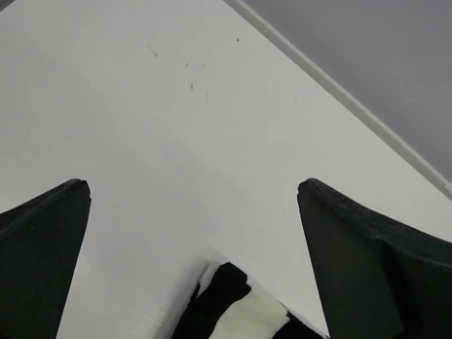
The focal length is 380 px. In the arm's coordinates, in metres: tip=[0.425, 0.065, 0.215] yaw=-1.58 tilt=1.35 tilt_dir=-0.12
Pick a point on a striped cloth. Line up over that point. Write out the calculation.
Striped cloth: at (235, 329)
Spot straight below the gripper: (92, 256)
Gap right in the image ~ 0.131 m
Gap up in the image ~ -0.056 m
Image right, in the arm's axes = (cos(yaw), sin(yaw)) = (cos(-1.58), sin(-1.58)) = (-0.009, -1.000)
Image up, in the arm's axes = (-sin(yaw), cos(yaw)) = (1.000, -0.009)
Move = gap right * image right + gap up * image up = 0.131 * (-0.009, -1.000) + (-0.056) * (1.000, -0.009) = (-0.057, -0.130) m
New position = tip + move = (0.425, 0.065) + (-0.057, -0.130) = (0.368, -0.065) m
Distance to move = sqrt((-0.057)**2 + (-0.130)**2) = 0.142 m
Lined up to begin with (within 0.02 m)? 0.142 >= 0.02, so no
